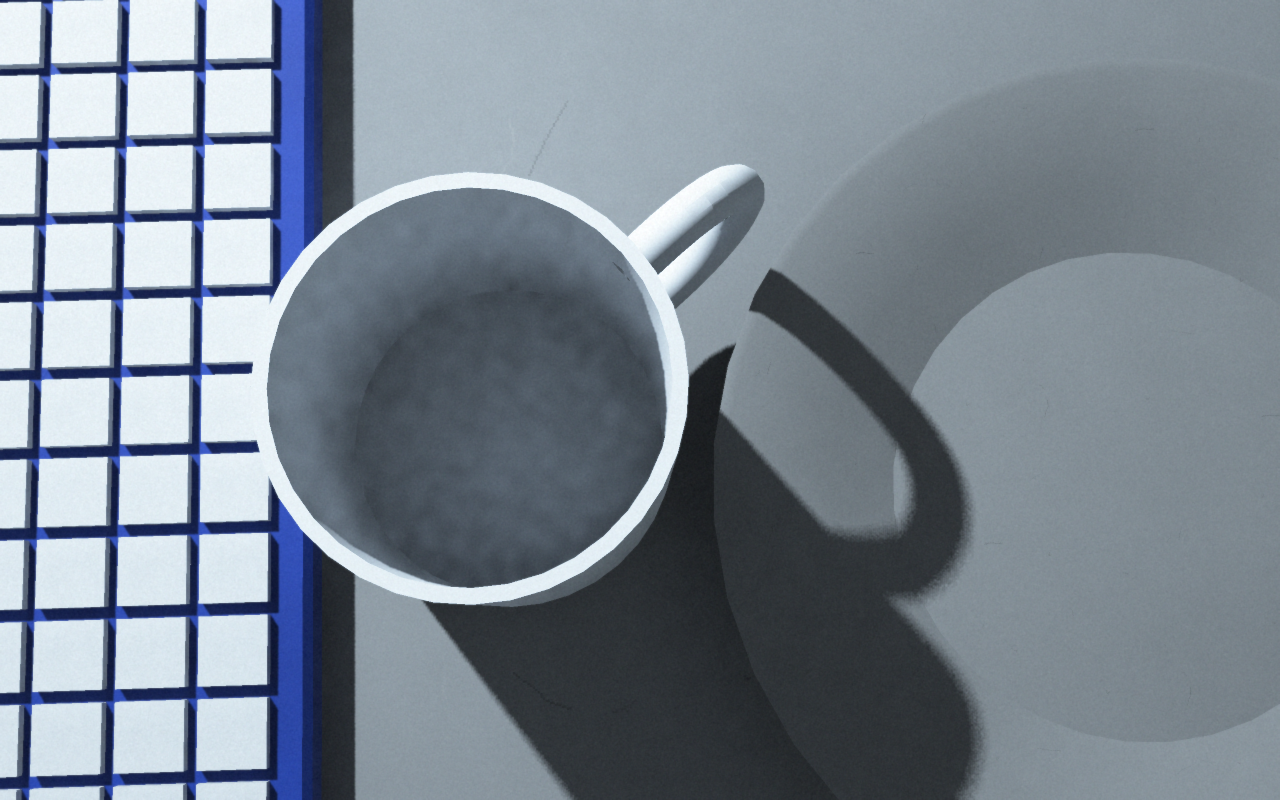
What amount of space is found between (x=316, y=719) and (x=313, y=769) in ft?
0.038

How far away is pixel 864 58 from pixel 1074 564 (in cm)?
13.9

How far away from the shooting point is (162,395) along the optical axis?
34.3cm

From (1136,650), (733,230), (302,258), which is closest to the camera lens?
(302,258)

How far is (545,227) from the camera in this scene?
294mm

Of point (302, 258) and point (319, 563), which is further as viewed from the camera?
point (319, 563)

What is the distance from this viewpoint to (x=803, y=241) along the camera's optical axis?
34.7 centimetres

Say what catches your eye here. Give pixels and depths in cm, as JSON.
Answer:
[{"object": "mug", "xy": [486, 380], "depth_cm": 35.7}]

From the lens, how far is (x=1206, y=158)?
35.8 cm

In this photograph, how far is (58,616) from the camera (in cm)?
33.8

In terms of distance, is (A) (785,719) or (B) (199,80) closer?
(A) (785,719)

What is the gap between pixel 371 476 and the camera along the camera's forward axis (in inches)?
13.92

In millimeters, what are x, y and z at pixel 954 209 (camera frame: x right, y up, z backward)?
(78, 47, -356)

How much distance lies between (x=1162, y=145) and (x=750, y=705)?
0.172 m

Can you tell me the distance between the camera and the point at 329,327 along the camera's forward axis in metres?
0.304

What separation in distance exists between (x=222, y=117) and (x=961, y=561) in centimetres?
21.1

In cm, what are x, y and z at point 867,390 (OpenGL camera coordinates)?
(5.6, 0.2, -35.3)

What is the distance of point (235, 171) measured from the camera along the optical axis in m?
0.351
